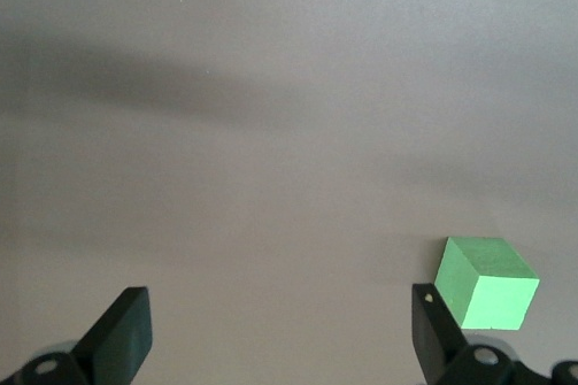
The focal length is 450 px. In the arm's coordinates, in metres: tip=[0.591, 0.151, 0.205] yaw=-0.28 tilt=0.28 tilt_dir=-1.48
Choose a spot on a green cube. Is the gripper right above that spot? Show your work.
Green cube: pixel (488, 280)
Spot straight below the gripper: (268, 107)
Gap right in the image ≈ 0.180 m
Gap up in the image ≈ -0.148 m
Image right, in the arm's axes = (cos(yaw), sin(yaw)) = (cos(-0.28), sin(-0.28)) = (0.961, -0.276)
Image up, in the arm's axes = (-sin(yaw), cos(yaw)) = (0.276, 0.961)
Move = gap right × image right + gap up × image up = 0.180 × (0.961, -0.276) + (-0.148) × (0.276, 0.961) = (0.132, -0.192) m
New position = tip + move = (0.591, 0.151) + (0.132, -0.192) = (0.723, -0.041) m
Distance to move = √(0.132² + (-0.192)²) = 0.233 m
Lined up (within 0.02 m)? 0.233 ≥ 0.02, so no
